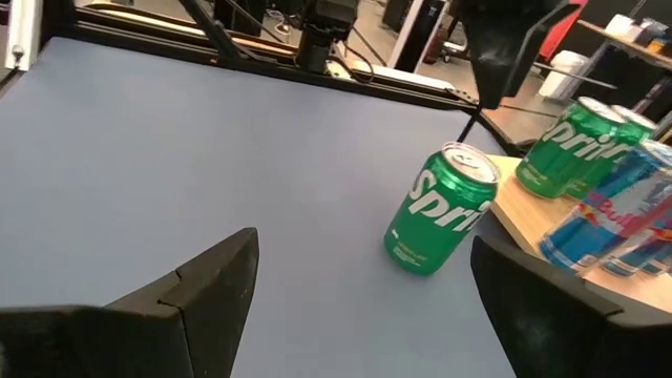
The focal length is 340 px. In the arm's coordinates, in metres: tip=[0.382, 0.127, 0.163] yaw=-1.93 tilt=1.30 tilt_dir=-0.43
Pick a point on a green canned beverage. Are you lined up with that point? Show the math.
Green canned beverage: at (633, 131)
Spot straight below the gripper: below the picture
Error right in the picture ≈ 0.333 m
Error up in the picture ≈ 0.271 m
Picture right, in the arm's axes = (cos(yaw), sin(yaw)) = (cos(-1.93), sin(-1.93)) = (-0.352, -0.936)
Picture up, in the arm's axes = (-sin(yaw), cos(yaw)) = (0.936, -0.352)
Move = error right × picture right + error up × picture up = 0.333 × (-0.352, -0.936) + 0.271 × (0.936, -0.352) = (0.136, -0.407) m
Goal = tip + move = (0.382, 0.127) + (0.136, -0.407) = (0.518, -0.280) m
Length of the move = √(0.136² + (-0.407)²) = 0.429 m
Lined up (within 0.02 m)? 0.429 ≥ 0.02, so no
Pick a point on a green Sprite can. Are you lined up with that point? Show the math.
Green Sprite can: at (454, 190)
Spot straight below the gripper: below the picture
Error right in the picture ≈ 0.094 m
Error up in the picture ≈ 0.135 m
Picture right, in the arm's axes = (cos(yaw), sin(yaw)) = (cos(-1.93), sin(-1.93)) = (-0.352, -0.936)
Picture up, in the arm's axes = (-sin(yaw), cos(yaw)) = (0.936, -0.352)
Move = error right × picture right + error up × picture up = 0.094 × (-0.352, -0.936) + 0.135 × (0.936, -0.352) = (0.093, -0.136) m
Goal = tip + move = (0.382, 0.127) + (0.093, -0.136) = (0.475, -0.009) m
Length of the move = √(0.093² + (-0.136)²) = 0.165 m
Lined up (within 0.02 m)? 0.165 ≥ 0.02, so no
